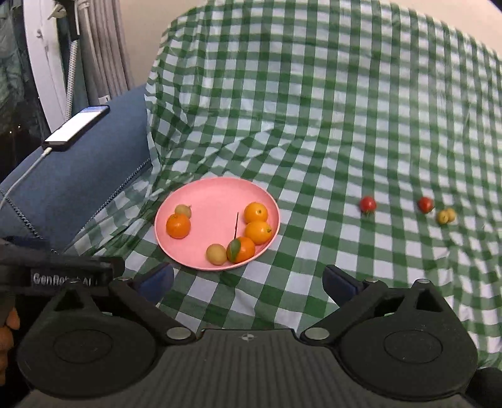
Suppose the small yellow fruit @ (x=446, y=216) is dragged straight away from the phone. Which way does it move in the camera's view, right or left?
right
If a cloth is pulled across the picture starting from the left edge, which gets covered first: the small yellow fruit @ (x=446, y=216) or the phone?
the phone
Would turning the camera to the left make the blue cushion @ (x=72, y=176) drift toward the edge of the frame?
no
